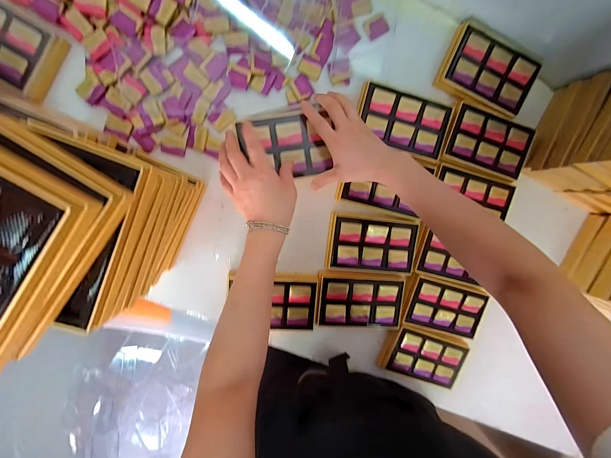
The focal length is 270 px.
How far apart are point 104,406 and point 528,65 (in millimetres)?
1234

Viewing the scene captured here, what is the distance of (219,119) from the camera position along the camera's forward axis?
0.462 metres

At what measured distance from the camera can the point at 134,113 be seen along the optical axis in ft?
1.438

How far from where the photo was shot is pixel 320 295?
0.510 m

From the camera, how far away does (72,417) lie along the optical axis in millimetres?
786

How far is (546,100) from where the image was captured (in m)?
0.544

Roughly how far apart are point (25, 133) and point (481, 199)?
2.047ft

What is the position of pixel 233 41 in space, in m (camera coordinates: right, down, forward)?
(-0.121, -0.312, 0.445)

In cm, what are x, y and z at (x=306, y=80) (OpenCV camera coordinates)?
(0.1, -26.0, 46.8)

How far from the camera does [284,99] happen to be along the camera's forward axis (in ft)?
1.551

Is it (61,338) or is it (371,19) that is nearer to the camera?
(371,19)

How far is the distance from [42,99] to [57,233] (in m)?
0.396

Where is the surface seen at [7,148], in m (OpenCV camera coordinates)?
(-0.210, -0.057, 0.187)

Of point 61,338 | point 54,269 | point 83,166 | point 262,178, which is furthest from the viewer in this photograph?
point 61,338

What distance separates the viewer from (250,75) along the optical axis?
450mm

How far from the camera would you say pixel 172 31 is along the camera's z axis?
16.92 inches

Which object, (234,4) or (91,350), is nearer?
(234,4)

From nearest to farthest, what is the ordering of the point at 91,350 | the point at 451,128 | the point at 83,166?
1. the point at 83,166
2. the point at 451,128
3. the point at 91,350

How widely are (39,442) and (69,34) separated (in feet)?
3.239

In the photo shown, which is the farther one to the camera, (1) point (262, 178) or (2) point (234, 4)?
(2) point (234, 4)

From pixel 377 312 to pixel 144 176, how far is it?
18.34 inches

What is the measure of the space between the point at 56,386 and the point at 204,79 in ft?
3.021

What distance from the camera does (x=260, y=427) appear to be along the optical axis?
521 mm
